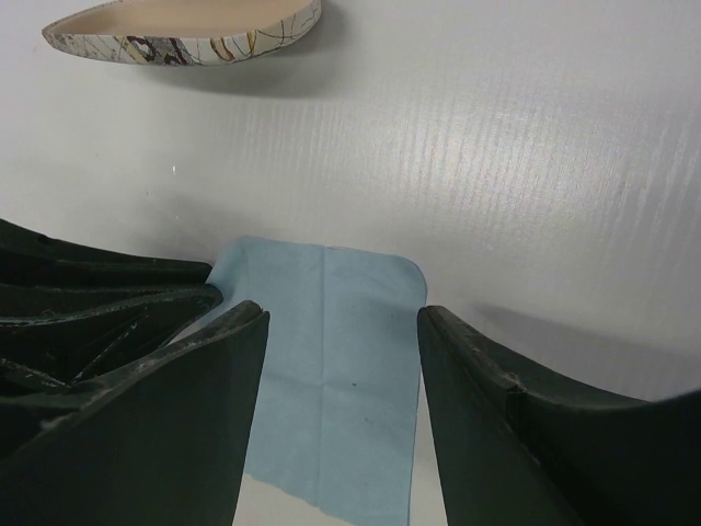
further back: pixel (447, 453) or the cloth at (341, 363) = the cloth at (341, 363)
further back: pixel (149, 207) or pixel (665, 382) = pixel (149, 207)
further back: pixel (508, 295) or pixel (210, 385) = pixel (508, 295)
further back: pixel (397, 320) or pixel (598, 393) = pixel (397, 320)
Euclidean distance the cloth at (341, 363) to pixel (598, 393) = 0.15 m
